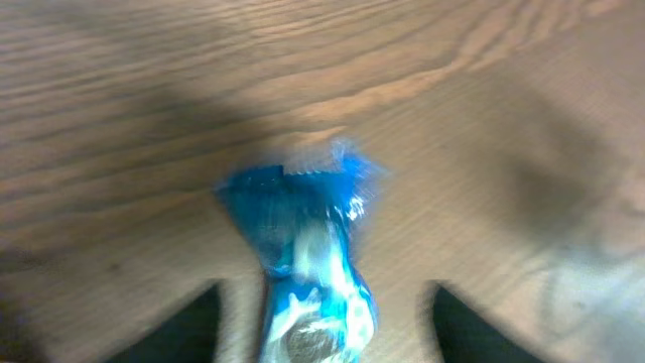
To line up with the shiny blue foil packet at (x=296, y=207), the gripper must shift left.
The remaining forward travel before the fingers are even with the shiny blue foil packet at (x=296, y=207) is nine centimetres.
